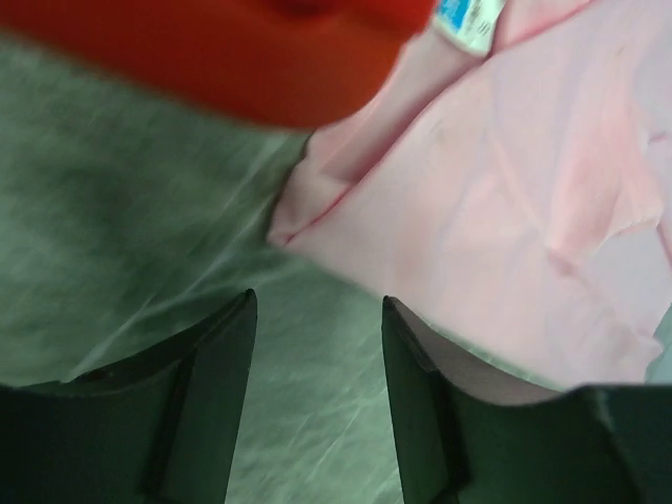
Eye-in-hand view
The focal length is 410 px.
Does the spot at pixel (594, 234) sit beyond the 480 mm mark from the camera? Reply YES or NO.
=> NO
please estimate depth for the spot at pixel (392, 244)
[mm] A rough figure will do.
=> Roughly 185 mm
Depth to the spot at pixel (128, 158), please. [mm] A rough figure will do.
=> Roughly 117 mm
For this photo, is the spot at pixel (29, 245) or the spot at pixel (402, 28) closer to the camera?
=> The spot at pixel (402, 28)
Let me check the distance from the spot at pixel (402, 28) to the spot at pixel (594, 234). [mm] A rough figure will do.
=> Roughly 263 mm
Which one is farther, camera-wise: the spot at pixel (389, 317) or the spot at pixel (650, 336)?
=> The spot at pixel (650, 336)
